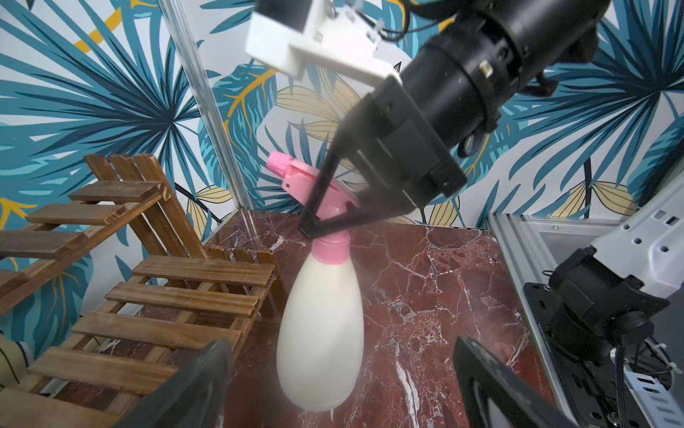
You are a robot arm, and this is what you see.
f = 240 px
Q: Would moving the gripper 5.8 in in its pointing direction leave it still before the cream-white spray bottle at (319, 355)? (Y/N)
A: N.
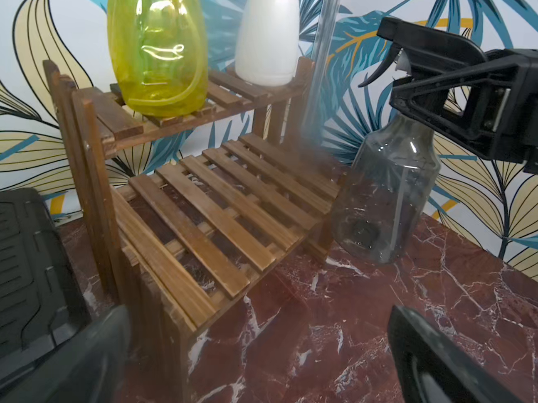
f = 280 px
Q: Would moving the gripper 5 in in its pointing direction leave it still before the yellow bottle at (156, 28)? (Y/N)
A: Y.
